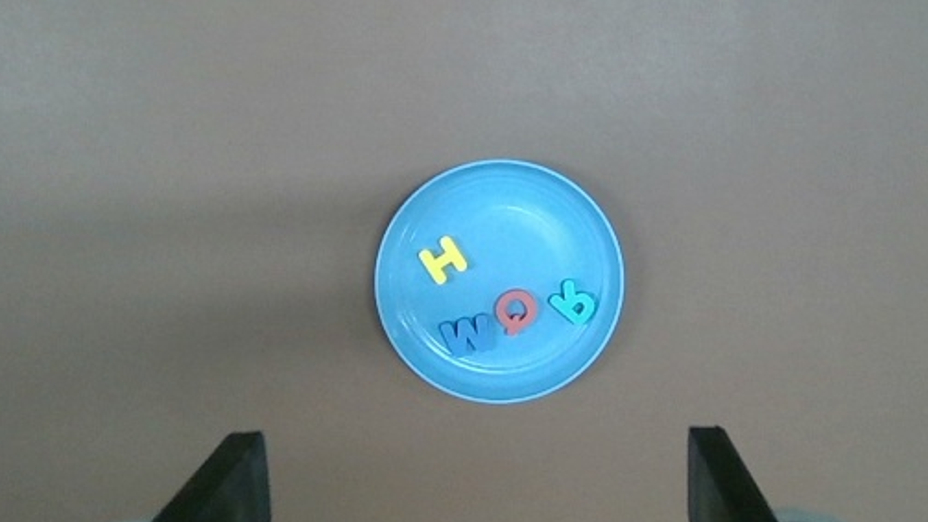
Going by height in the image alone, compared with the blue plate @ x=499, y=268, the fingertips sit lower.
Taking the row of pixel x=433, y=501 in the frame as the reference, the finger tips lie above it.
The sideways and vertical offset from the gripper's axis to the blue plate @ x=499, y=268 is 0.3 inches left and 2.4 inches down.
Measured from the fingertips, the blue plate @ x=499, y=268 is 16.5 inches away.
